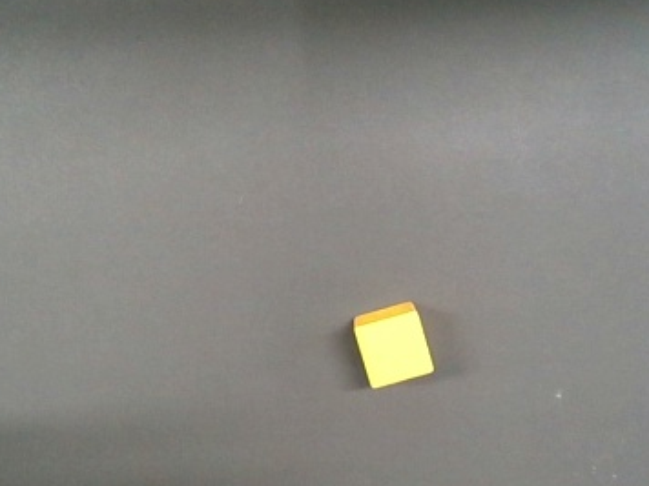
The point at x=119, y=355 and the block at x=391, y=348 are twenty-three centimetres apart.
The range from the camera to the block at x=391, y=348 is fifty-four centimetres.
From the lens, the point at x=544, y=228 is about fifty-eight centimetres away.
The point at x=556, y=308 sits fifty-eight centimetres from the camera.
Measured from the camera, the point at x=473, y=42 is fifty-seven centimetres away.
